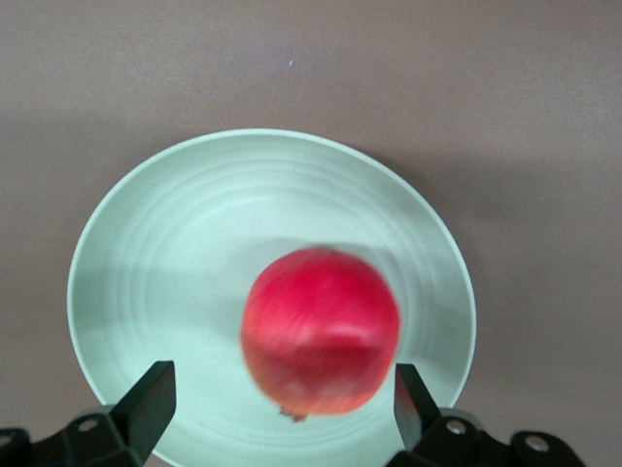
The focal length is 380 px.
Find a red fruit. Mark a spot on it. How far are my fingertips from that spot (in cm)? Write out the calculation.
Where the fingertips would meet: pixel (288, 372), depth ~ 16.4 cm
Red fruit: pixel (321, 321), depth ~ 16.6 cm
Forward = object depth - fingertip depth = 16.6 - 16.4 = 0.2 cm
Right of the fingertips ~ 1.4 cm
Down from the fingertips ~ -2.2 cm
Straight-line distance = sqrt(forward**2 + right**2 + down**2) = sqrt(0.2**2 + 1.4**2 + (-2.2)**2) = 2.6 cm
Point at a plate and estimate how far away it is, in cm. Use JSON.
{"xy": [173, 248], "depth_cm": 21.7}
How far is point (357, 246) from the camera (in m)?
0.213
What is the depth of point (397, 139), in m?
0.203
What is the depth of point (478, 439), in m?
0.100
